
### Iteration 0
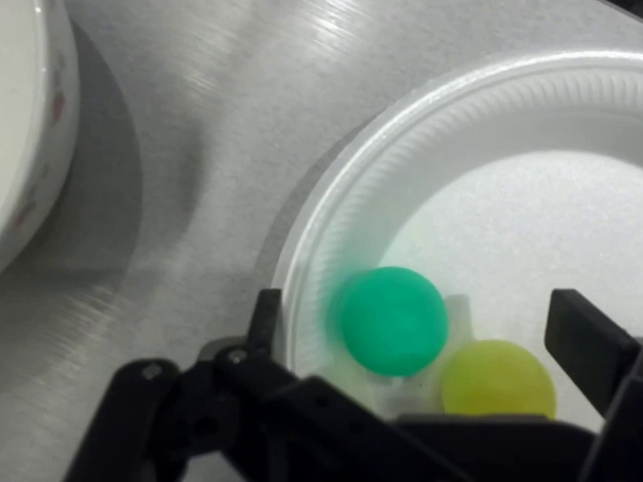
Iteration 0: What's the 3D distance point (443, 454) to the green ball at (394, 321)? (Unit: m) about 0.094 m

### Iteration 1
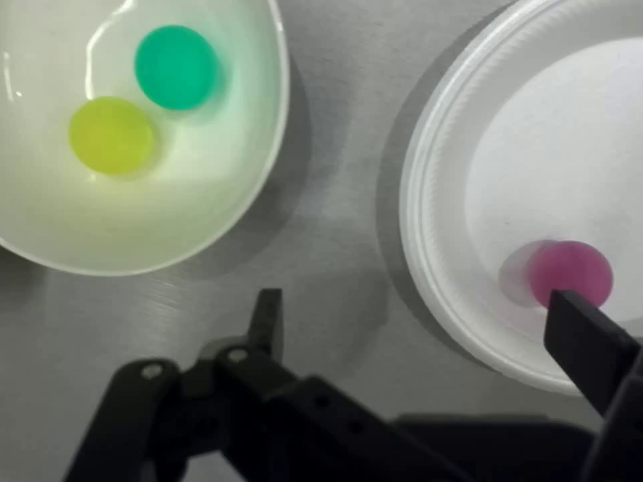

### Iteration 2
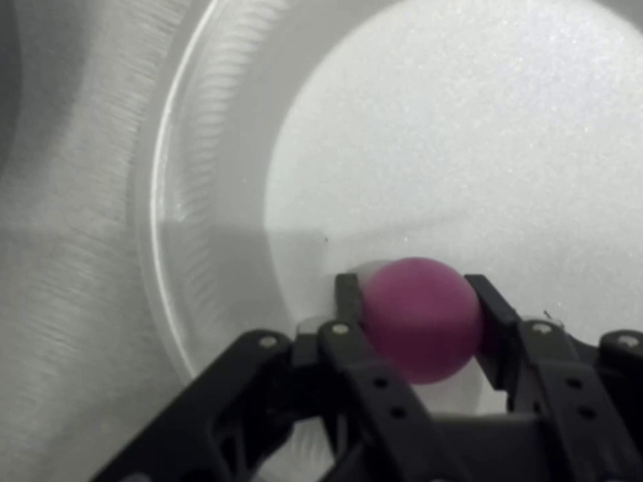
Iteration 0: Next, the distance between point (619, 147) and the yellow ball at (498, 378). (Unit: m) about 0.103 m
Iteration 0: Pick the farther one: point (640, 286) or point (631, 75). point (640, 286)

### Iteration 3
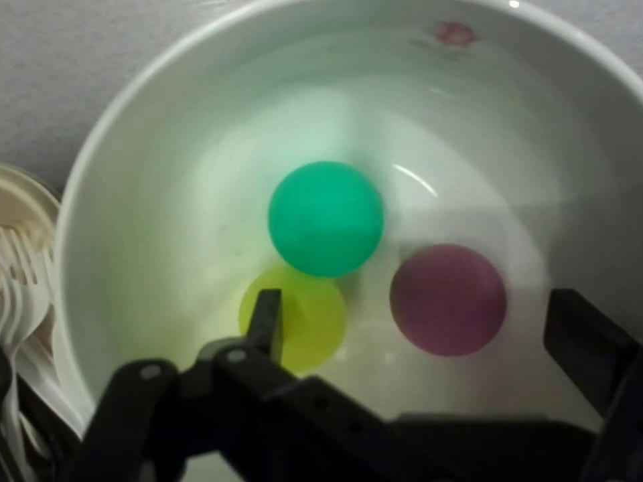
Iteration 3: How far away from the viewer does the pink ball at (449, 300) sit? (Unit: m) about 0.187 m
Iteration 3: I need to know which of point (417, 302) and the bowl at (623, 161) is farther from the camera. point (417, 302)
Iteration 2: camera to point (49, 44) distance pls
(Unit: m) about 0.168 m
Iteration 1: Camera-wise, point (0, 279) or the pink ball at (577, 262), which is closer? the pink ball at (577, 262)
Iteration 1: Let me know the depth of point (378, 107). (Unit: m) about 0.270 m
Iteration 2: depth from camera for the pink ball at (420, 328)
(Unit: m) about 0.139 m
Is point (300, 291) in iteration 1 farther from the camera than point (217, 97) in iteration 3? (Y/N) Y
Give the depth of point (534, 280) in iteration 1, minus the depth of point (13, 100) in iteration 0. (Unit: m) 0.079 m
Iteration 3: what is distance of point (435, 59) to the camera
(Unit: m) about 0.133 m
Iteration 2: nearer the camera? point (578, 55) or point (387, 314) point (387, 314)
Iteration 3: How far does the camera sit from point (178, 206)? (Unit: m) about 0.177 m
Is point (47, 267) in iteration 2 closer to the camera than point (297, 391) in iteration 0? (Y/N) N
